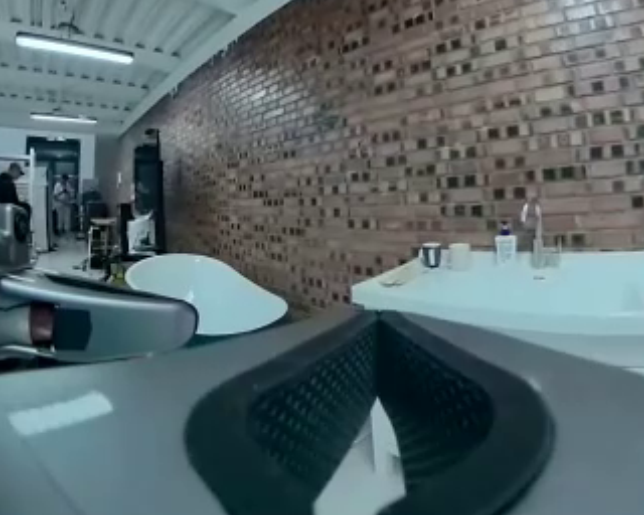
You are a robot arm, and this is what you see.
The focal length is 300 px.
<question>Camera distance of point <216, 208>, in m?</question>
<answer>Around 2.565 m.</answer>
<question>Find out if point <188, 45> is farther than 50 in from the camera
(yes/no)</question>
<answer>Yes.</answer>
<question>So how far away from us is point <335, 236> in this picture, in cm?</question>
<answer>Around 165.6 cm.</answer>
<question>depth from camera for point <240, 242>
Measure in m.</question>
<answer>Around 2.358 m.</answer>
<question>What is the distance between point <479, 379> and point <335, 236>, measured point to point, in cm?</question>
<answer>Around 158.8 cm.</answer>
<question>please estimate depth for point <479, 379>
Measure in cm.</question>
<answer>Around 7.5 cm.</answer>
